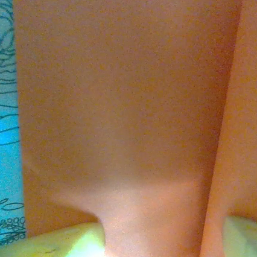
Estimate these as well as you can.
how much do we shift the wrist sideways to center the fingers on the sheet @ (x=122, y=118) Best guess: 1.2 cm left.
